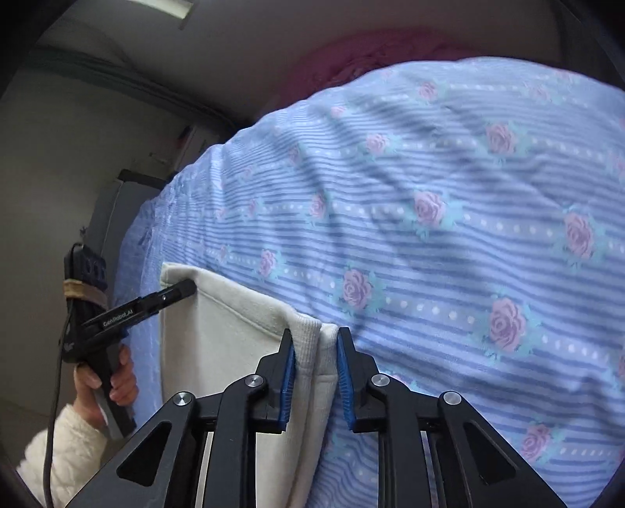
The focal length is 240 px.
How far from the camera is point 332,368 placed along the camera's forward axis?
0.109 meters

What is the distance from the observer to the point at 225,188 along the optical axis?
0.290 meters

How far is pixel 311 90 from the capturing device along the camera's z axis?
763mm

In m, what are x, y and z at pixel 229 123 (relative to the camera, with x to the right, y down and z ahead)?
(-0.610, -1.026, 1.402)

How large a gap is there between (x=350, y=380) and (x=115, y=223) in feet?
5.535

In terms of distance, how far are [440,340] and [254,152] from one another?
0.276 meters

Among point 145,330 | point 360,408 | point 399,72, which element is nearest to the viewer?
point 360,408

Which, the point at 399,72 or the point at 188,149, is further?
the point at 188,149

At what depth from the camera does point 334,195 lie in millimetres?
155

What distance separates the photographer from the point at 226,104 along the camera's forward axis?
125.3cm

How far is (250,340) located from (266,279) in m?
0.049

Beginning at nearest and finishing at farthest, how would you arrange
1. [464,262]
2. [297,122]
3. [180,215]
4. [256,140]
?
1. [464,262]
2. [297,122]
3. [256,140]
4. [180,215]

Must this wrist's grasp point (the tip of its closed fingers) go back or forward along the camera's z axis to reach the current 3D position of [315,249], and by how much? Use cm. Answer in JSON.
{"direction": "forward", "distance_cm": 2.6}

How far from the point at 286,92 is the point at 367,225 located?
1141mm

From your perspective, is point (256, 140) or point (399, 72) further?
point (256, 140)

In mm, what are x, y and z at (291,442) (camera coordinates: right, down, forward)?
(-13, 94, 105)

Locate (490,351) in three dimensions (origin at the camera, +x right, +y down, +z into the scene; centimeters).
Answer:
(7.4, 3.5, 7.8)

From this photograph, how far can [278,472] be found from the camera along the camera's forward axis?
106 mm

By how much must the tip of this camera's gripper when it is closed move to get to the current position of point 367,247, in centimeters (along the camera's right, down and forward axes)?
(2.7, -4.8, 0.1)

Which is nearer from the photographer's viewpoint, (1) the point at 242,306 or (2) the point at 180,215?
(1) the point at 242,306

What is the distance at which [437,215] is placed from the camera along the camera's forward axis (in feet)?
0.352

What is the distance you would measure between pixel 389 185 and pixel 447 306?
0.075 meters

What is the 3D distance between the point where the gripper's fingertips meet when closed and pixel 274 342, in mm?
30

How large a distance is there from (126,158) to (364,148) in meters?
1.974

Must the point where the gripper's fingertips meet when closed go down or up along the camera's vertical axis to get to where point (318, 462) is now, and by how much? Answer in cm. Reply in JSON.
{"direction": "down", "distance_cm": 8.7}

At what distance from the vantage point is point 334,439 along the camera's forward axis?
115 mm

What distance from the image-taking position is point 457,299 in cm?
9.3
